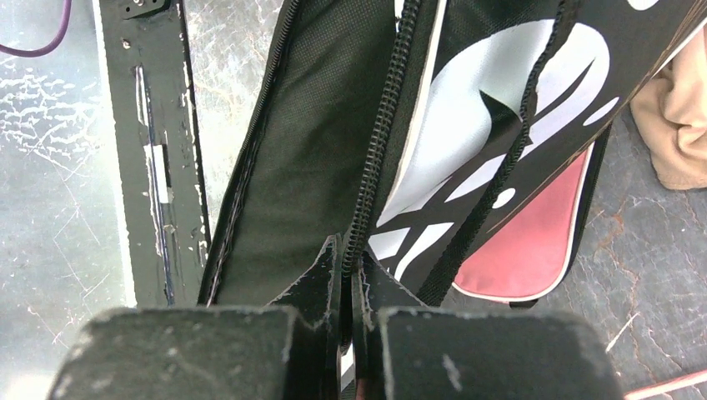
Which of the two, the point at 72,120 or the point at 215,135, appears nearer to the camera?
the point at 215,135

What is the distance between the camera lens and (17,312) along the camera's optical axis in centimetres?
50.7

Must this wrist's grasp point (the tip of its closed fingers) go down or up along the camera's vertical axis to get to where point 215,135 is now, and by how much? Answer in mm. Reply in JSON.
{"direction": "up", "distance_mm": 92}

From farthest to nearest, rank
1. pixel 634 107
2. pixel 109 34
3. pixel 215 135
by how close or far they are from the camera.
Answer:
pixel 109 34, pixel 215 135, pixel 634 107

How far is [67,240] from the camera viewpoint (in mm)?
478

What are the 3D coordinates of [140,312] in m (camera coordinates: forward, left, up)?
(0.034, 0.020, -0.011)

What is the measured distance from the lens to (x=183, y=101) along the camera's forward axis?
1.381 feet

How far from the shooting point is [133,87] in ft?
1.434

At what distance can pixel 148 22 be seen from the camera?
0.428 m

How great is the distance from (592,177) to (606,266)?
0.088m

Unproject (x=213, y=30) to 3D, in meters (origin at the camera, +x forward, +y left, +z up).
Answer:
(0.407, 0.158, 0.195)

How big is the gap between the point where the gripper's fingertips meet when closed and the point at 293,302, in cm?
7.1

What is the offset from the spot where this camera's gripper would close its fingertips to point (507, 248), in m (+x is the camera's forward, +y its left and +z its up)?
(0.146, -0.130, -0.022)

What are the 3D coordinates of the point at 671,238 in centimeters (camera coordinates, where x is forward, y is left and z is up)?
(29.0, -26.0, -3.0)

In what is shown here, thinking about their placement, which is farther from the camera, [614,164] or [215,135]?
[215,135]

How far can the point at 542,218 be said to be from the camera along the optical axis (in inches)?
11.23

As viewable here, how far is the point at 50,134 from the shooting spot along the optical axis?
0.480m

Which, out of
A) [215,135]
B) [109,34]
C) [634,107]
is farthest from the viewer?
[109,34]

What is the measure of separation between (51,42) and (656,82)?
2.219 feet

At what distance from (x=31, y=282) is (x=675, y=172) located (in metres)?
0.745

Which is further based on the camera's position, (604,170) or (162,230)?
(162,230)

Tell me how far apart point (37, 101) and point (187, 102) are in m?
0.244

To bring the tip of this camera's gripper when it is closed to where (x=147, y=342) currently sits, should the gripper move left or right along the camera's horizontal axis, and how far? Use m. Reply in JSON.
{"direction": "left", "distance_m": 0.017}

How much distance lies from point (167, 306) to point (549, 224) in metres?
0.422

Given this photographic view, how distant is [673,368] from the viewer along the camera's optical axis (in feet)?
0.960

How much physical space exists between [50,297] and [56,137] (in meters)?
0.220

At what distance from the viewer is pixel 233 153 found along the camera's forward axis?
1.328ft
